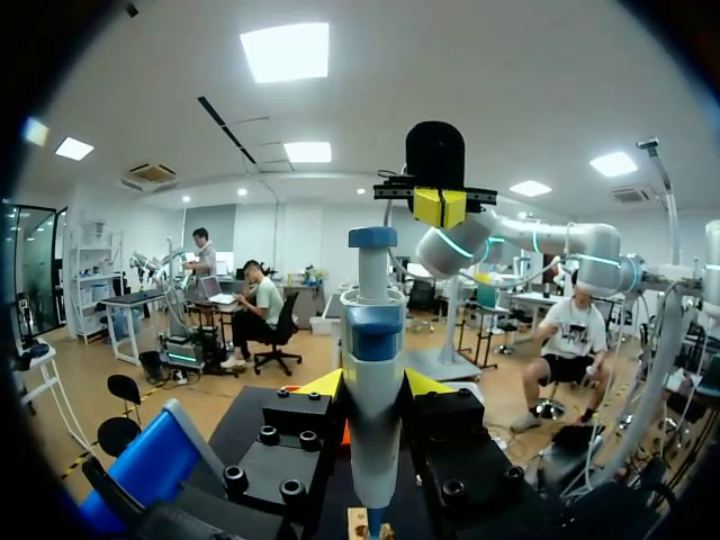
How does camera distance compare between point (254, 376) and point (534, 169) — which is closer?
point (254, 376)

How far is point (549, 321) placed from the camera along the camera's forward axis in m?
1.33

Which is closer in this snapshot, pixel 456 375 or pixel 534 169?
pixel 456 375

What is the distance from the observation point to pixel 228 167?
288.9 cm

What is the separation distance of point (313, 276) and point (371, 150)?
2.27 metres

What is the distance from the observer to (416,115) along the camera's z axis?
191.7cm

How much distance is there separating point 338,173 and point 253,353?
294.6cm

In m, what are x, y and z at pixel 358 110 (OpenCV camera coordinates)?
(-0.122, -1.640, 1.875)

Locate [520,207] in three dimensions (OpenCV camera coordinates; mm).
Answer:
(3295, -1621, 4356)

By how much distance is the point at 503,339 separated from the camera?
3597 millimetres

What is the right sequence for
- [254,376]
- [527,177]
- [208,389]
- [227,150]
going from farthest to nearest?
[527,177] → [227,150] → [254,376] → [208,389]

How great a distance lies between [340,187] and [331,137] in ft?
5.69

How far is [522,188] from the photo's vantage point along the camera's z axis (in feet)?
11.27

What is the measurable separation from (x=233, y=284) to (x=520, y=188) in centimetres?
609.0

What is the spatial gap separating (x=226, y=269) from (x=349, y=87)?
476.8 cm

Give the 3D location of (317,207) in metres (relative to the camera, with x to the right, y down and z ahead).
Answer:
(-1.182, -1.635, 5.058)

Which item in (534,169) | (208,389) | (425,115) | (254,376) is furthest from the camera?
(534,169)

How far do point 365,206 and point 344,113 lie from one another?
3.46 m

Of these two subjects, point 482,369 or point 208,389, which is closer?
point 208,389

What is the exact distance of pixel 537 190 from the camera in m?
3.36

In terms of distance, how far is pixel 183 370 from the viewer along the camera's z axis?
1.81 metres

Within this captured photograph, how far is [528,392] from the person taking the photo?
134.4 centimetres

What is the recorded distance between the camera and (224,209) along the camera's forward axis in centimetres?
481.7
